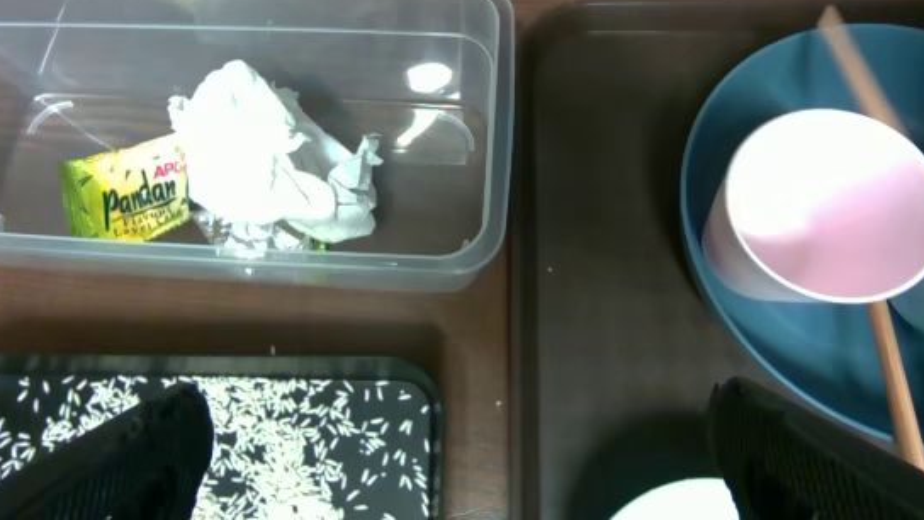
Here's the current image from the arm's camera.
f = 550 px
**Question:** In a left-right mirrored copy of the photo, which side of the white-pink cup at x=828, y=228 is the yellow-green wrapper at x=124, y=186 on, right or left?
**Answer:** right

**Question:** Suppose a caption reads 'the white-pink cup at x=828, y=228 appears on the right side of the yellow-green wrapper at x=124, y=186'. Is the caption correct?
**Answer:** yes

